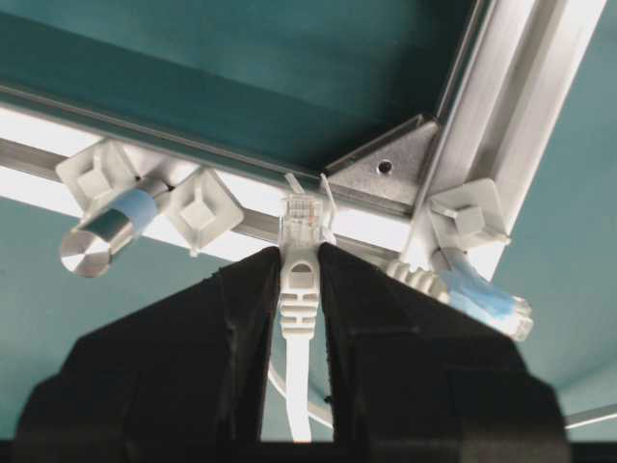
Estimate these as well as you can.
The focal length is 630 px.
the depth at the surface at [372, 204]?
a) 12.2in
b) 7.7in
b
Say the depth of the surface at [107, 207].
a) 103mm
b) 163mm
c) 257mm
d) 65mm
b
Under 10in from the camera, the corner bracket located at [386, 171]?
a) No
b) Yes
b
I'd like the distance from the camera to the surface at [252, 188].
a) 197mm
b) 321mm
a
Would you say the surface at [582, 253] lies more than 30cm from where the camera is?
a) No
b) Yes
a
